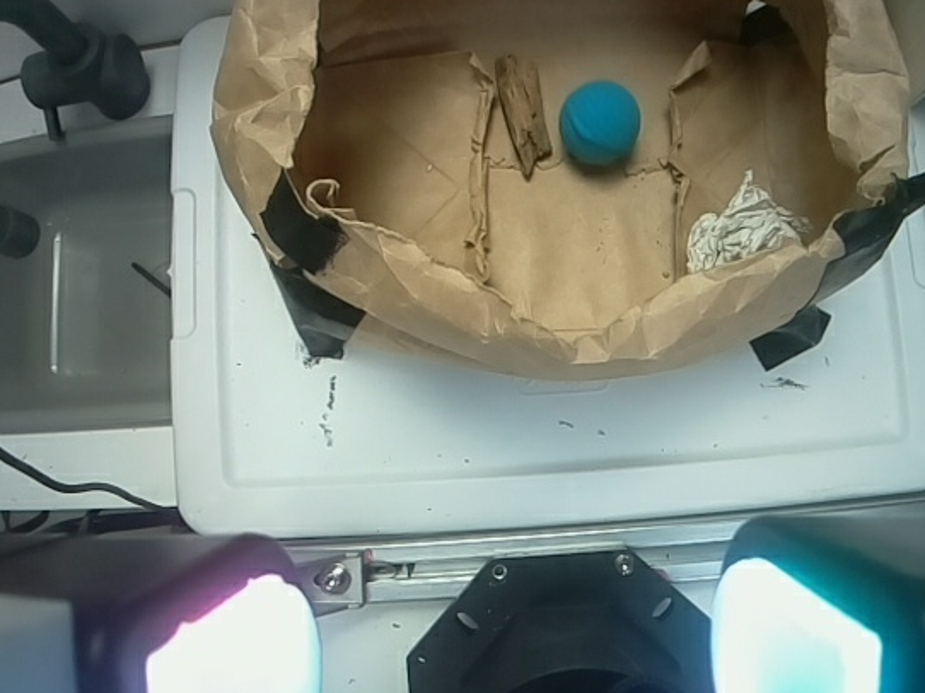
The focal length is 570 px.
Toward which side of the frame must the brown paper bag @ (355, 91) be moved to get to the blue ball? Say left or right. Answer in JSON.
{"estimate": "right"}
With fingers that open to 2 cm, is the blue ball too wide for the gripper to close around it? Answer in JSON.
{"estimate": true}
